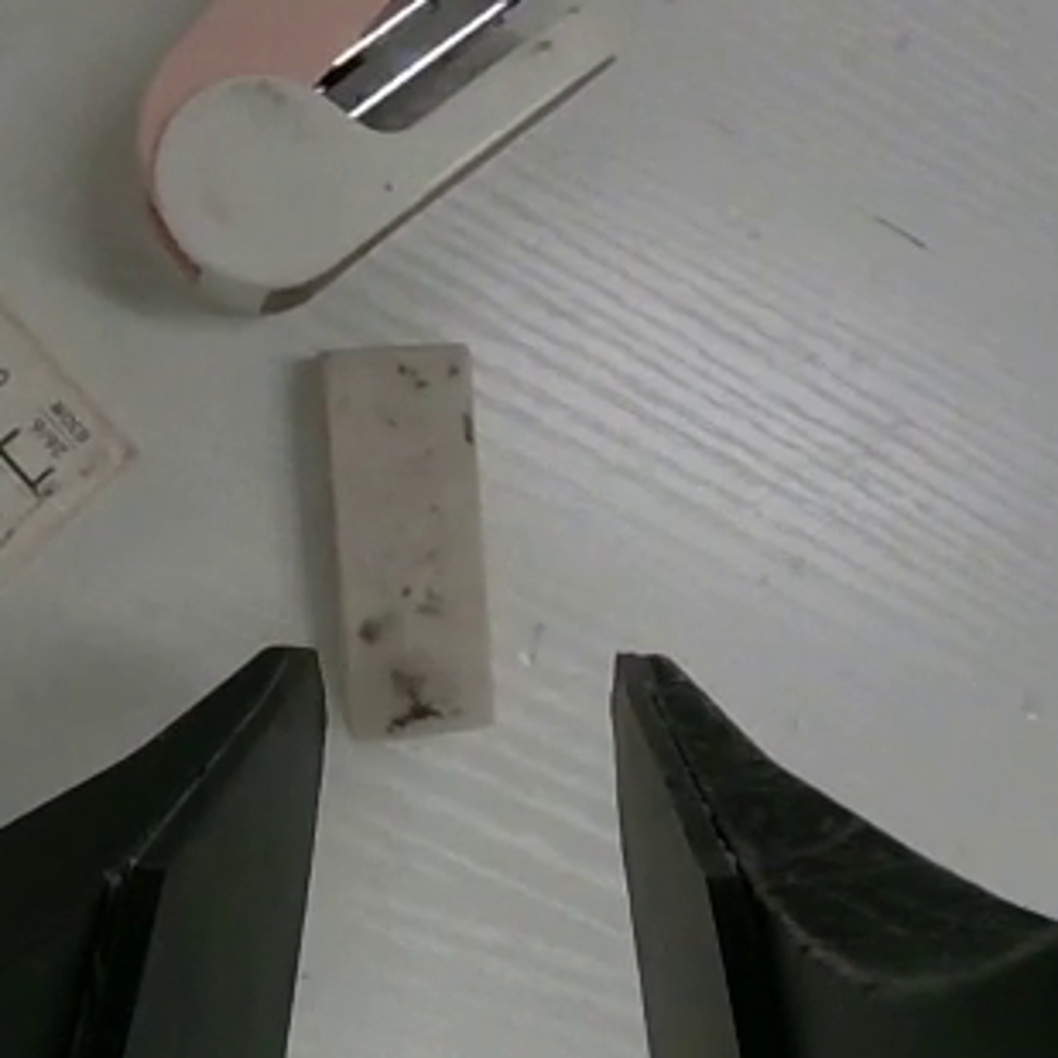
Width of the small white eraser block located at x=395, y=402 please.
Approximately 2.0 centimeters
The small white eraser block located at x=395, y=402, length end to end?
Approximately 5.3 centimeters
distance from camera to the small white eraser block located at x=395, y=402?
Approximately 18.3 centimeters
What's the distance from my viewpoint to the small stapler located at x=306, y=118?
Approximately 16.3 centimeters
